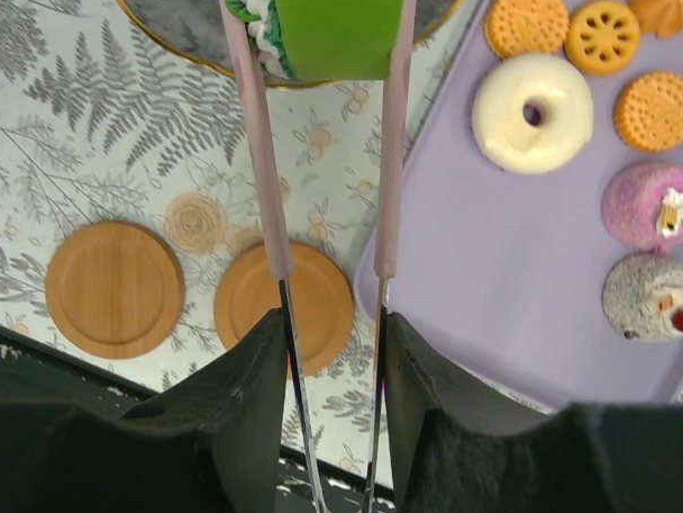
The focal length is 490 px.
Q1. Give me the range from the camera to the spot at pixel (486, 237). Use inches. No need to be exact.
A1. 12 in

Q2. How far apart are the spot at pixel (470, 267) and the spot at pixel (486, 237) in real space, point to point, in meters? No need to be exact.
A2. 0.02 m

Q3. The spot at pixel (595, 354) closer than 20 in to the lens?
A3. Yes

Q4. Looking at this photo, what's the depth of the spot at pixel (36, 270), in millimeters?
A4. 317 mm

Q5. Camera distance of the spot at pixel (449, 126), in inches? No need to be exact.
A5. 12 in

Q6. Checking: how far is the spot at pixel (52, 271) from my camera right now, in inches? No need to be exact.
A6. 12 in

